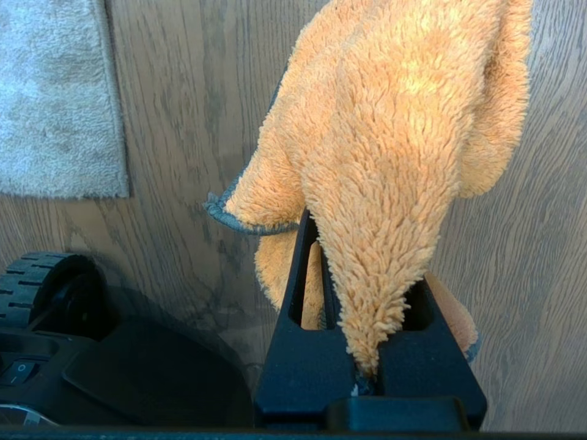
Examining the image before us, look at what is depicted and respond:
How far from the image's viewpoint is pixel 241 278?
52.6 cm

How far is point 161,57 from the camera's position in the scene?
420mm

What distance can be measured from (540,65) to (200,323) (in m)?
0.523

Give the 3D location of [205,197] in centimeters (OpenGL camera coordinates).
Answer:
(-10.7, 2.9, -48.4)

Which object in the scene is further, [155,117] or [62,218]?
[62,218]

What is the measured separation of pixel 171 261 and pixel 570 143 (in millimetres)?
503

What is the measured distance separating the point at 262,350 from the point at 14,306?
0.992 ft

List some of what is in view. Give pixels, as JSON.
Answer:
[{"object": "cloth", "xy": [388, 134]}]

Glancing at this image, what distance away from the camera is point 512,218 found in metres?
0.460

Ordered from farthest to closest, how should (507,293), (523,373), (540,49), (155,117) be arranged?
(523,373), (507,293), (155,117), (540,49)

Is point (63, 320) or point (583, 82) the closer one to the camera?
point (583, 82)

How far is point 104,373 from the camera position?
1.255 ft

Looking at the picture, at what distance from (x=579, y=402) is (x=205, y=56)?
2.336 ft

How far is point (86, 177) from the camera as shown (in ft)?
1.521

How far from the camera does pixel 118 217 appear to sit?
0.507 meters

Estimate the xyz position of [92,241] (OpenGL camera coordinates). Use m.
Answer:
(-0.263, -0.028, -0.526)

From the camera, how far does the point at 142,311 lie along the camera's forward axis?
0.565 metres

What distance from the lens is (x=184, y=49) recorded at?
16.34 inches
